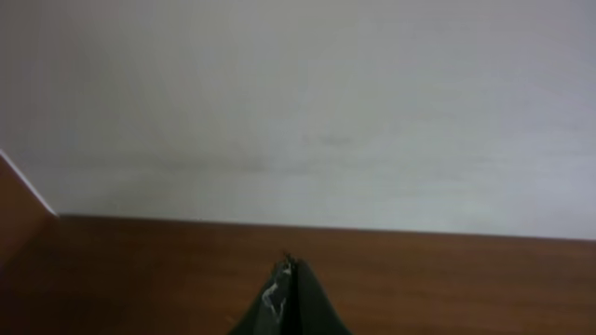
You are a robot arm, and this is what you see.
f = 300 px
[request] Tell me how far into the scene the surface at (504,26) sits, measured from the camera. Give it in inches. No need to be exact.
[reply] 12 in
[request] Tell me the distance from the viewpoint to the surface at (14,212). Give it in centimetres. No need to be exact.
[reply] 50 cm
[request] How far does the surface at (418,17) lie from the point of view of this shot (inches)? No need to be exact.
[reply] 12 in
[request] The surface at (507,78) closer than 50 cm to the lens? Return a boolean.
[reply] true
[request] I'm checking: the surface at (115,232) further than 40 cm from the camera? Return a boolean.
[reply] true
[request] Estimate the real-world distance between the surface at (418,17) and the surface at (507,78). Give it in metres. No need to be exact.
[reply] 0.12 m
